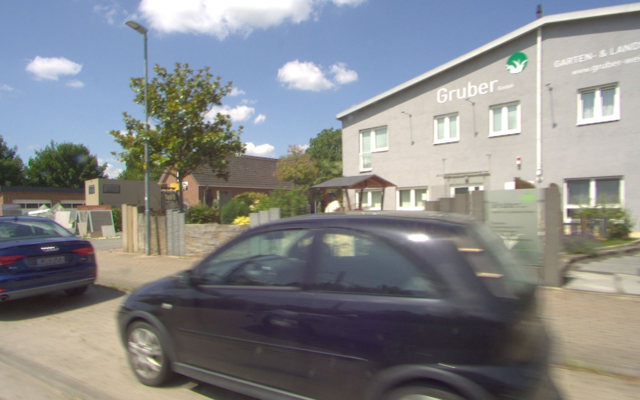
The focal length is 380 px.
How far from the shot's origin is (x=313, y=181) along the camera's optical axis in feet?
56.0

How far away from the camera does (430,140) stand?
17.8m

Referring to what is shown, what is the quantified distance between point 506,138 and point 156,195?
22.6 m

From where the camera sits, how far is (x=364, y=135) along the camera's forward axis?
67.5 feet

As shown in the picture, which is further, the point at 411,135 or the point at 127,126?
the point at 411,135

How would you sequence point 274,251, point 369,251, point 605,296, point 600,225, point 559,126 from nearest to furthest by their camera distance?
point 369,251 < point 274,251 < point 605,296 < point 600,225 < point 559,126

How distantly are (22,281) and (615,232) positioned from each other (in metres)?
14.1

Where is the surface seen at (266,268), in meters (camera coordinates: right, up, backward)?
(-0.51, -0.63, -3.59)

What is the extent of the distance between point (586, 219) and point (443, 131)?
25.5 feet

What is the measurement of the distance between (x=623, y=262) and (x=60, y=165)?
47653 millimetres

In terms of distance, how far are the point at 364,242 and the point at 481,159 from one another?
1553cm

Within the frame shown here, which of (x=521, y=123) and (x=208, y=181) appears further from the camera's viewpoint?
(x=208, y=181)

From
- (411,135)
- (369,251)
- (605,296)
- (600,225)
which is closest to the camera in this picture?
(369,251)

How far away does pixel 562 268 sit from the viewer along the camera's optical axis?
7035mm

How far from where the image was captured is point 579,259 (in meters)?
8.28

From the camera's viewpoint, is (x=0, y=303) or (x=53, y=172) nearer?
(x=0, y=303)

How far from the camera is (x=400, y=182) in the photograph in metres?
18.9

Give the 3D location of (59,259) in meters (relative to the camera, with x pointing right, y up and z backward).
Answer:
(-4.03, -0.89, -5.74)

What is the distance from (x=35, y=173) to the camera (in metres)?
39.7

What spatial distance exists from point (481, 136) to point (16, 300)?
16.2 metres

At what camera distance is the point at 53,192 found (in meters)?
32.4

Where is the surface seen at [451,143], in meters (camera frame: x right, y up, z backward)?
(5.91, 2.43, -17.14)

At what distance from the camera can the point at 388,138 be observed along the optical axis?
19307 mm
